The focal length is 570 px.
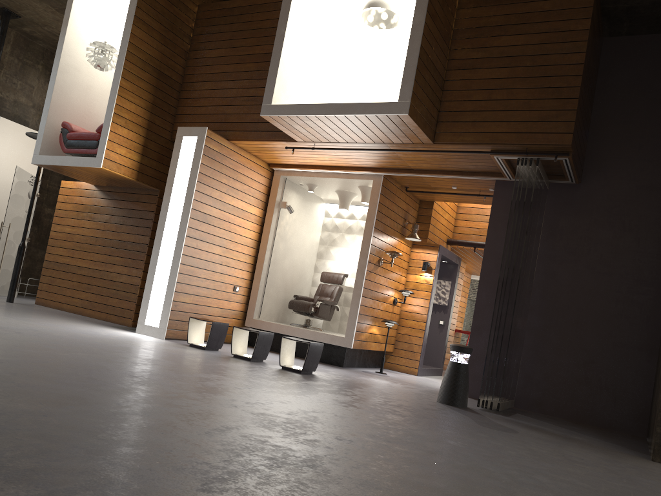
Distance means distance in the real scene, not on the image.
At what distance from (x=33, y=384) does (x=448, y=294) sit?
28.3ft

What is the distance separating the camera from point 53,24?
10484mm

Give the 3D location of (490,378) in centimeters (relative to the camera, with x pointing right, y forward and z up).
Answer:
(184, 657, -117)

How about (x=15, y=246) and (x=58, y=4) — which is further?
(x=15, y=246)

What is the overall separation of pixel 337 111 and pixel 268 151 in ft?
7.79

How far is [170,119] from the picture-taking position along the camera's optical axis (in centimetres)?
914

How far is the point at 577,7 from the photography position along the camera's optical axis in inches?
256

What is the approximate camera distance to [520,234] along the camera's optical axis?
22.0 ft

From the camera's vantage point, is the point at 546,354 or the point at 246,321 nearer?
the point at 546,354

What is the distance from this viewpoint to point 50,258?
33.3ft

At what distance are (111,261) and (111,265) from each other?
0.26 feet

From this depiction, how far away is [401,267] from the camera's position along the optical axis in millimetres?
9969

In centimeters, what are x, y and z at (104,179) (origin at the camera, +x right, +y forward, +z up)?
(-360, 912, 154)

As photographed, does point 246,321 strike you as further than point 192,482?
Yes

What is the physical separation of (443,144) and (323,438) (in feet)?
15.2

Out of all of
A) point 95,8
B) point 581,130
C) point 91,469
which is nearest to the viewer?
point 91,469

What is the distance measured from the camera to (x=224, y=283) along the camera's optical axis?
9003 millimetres

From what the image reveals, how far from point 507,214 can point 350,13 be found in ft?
12.5

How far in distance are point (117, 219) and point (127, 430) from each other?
7.31 metres

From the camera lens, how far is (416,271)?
1010cm

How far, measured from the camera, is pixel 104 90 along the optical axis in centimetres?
972

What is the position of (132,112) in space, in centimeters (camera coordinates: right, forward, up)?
(-294, 849, 244)

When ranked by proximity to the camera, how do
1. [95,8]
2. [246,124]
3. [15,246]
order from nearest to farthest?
[246,124] < [95,8] < [15,246]
